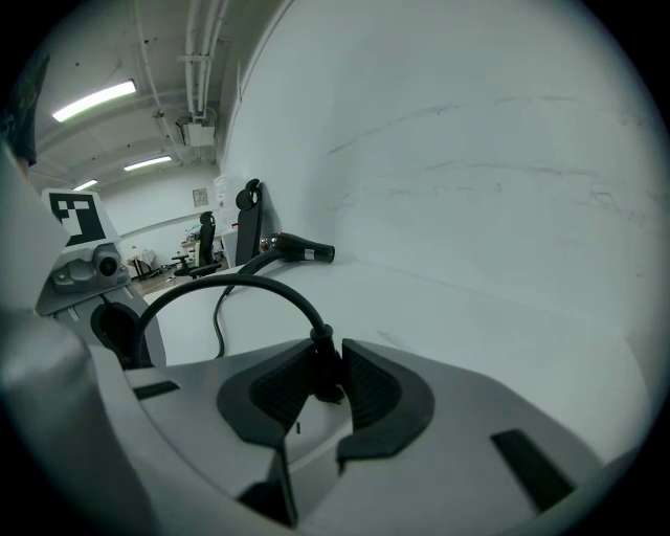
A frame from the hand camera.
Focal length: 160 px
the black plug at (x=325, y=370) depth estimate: 9.8 cm
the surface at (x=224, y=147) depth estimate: 194.0 cm
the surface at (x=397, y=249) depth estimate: 33.2 cm
